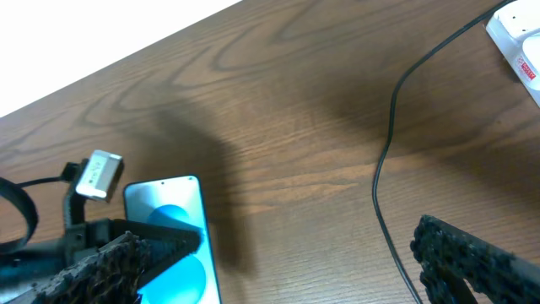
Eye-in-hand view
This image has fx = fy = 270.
The phone lies roughly 210 mm from the fingertips.
